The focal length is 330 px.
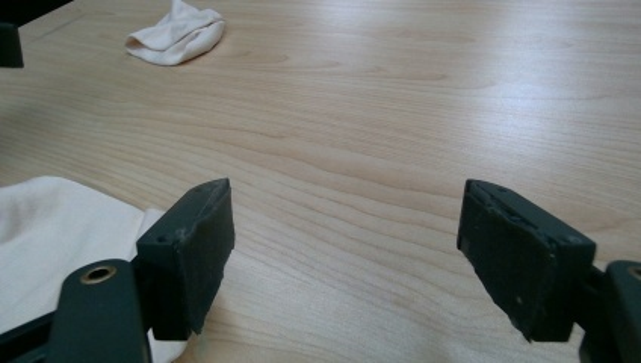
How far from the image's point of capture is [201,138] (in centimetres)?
23.2

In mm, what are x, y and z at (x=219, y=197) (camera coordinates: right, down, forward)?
(-26, 4, 87)

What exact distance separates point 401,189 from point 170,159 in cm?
15.3

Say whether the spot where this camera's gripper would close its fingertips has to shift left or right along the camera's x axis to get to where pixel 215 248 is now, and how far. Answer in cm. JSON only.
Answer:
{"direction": "left", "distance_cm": 3.5}

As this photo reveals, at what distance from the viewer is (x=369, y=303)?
0.142 meters

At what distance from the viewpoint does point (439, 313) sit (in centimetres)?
13.6

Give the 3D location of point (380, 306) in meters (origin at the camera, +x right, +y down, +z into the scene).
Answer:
(0.026, 0.054, 0.141)

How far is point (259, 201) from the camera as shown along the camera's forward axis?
187 mm

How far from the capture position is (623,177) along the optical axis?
6.55 inches

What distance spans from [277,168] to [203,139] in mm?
66

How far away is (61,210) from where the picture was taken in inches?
7.72

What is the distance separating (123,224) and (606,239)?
24.3cm

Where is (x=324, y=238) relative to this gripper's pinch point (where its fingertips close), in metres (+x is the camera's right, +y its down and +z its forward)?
(-0.007, 0.022, 0.054)

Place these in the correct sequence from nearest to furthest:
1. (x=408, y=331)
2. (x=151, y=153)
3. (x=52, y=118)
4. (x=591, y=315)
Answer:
(x=591, y=315) < (x=408, y=331) < (x=151, y=153) < (x=52, y=118)

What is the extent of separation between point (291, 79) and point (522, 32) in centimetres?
19.5

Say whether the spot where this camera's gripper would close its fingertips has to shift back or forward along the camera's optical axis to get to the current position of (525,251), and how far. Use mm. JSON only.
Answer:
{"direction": "back", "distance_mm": 43}

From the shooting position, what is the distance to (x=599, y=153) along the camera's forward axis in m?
0.178

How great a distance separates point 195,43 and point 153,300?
0.303 meters

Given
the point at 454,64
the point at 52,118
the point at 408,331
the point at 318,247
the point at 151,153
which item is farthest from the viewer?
the point at 52,118

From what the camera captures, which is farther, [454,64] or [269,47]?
[269,47]

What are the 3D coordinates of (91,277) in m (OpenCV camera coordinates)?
(-0.044, 0.019, 0.063)

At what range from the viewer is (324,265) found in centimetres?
15.7

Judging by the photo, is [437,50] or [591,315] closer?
[591,315]

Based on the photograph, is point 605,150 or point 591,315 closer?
point 591,315

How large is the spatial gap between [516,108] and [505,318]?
139mm

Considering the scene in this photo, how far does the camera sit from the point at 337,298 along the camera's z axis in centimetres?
14.5

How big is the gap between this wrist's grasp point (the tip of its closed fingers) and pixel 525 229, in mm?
55
